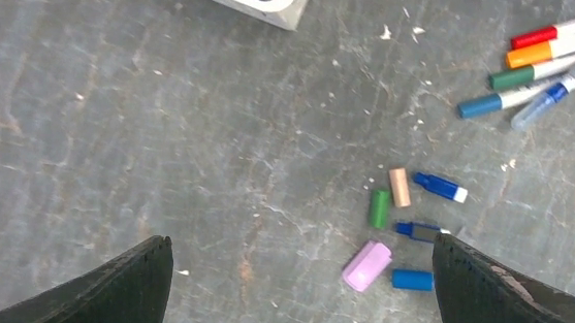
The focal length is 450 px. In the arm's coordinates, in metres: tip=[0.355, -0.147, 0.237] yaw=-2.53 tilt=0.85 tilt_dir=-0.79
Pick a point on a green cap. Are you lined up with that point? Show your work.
Green cap: pixel (504, 79)
Spot straight below the gripper: (355, 197)
Gap right in the picture ≈ 0.113 m
Gap up in the picture ≈ 0.091 m
Picture right, in the arm's axes = (cos(yaw), sin(yaw)) = (cos(-2.53), sin(-2.53)) = (-0.819, -0.574)
Picture up, in the arm's axes = (-sin(yaw), cos(yaw)) = (0.574, -0.819)
Move = gap right × picture right + gap up × picture up = 0.113 × (-0.819, -0.574) + 0.091 × (0.574, -0.819) = (-0.040, -0.139) m
New position = tip + move = (0.355, -0.147) + (-0.040, -0.139) = (0.315, -0.286) m
Distance to move = √((-0.040)² + (-0.139)²) = 0.145 m
Lined up (within 0.02 m)? 0.145 ≥ 0.02, so no
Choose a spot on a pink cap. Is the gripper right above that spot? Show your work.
Pink cap: pixel (368, 265)
Spot straight below the gripper: (355, 197)
Gap right in the picture ≈ 0.010 m
Gap up in the picture ≈ -0.054 m
Picture right, in the arm's axes = (cos(yaw), sin(yaw)) = (cos(-2.53), sin(-2.53)) = (-0.819, -0.574)
Picture up, in the arm's axes = (-sin(yaw), cos(yaw)) = (0.574, -0.819)
Move = gap right × picture right + gap up × picture up = 0.010 × (-0.819, -0.574) + (-0.054) × (0.574, -0.819) = (-0.039, 0.038) m
New position = tip + move = (0.355, -0.147) + (-0.039, 0.038) = (0.316, -0.109) m
Distance to move = √((-0.039)² + 0.038²) = 0.054 m
Lined up (within 0.02 m)? 0.054 ≥ 0.02, so no
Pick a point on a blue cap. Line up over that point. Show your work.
Blue cap: pixel (483, 105)
Spot straight below the gripper: (355, 197)
Gap right in the picture ≈ 0.098 m
Gap up in the picture ≈ 0.072 m
Picture right, in the arm's axes = (cos(yaw), sin(yaw)) = (cos(-2.53), sin(-2.53)) = (-0.819, -0.574)
Picture up, in the arm's axes = (-sin(yaw), cos(yaw)) = (0.574, -0.819)
Move = gap right × picture right + gap up × picture up = 0.098 × (-0.819, -0.574) + 0.072 × (0.574, -0.819) = (-0.039, -0.115) m
New position = tip + move = (0.355, -0.147) + (-0.039, -0.115) = (0.316, -0.262) m
Distance to move = √((-0.039)² + (-0.115)²) = 0.121 m
Lined up before moving (within 0.02 m)? 0.121 ≥ 0.02, so no
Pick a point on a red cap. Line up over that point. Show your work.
Red cap: pixel (546, 33)
Spot straight below the gripper: (355, 197)
Gap right in the picture ≈ 0.142 m
Gap up in the picture ≈ 0.124 m
Picture right, in the arm's axes = (cos(yaw), sin(yaw)) = (cos(-2.53), sin(-2.53)) = (-0.819, -0.574)
Picture up, in the arm's axes = (-sin(yaw), cos(yaw)) = (0.574, -0.819)
Move = gap right × picture right + gap up × picture up = 0.142 × (-0.819, -0.574) + 0.124 × (0.574, -0.819) = (-0.045, -0.183) m
New position = tip + move = (0.355, -0.147) + (-0.045, -0.183) = (0.310, -0.330) m
Distance to move = √((-0.045)² + (-0.183)²) = 0.188 m
Lined up before moving (within 0.02 m)? 0.188 ≥ 0.02, so no
